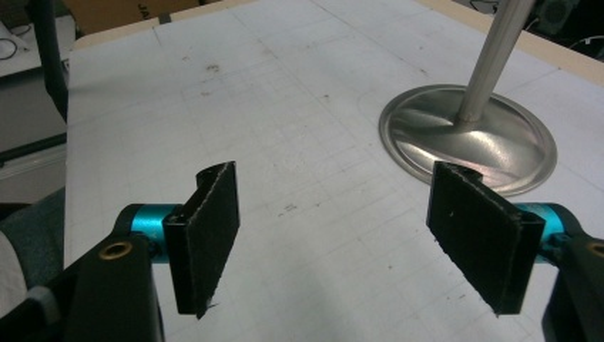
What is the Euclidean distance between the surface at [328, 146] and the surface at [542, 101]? 8.6 inches.
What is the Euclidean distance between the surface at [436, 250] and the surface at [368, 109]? 6.2 inches.
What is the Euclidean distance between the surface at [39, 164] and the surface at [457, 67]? 61.8 inches.
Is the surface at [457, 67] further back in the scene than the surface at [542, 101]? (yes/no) Yes.
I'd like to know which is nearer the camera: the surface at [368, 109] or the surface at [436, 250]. The surface at [436, 250].
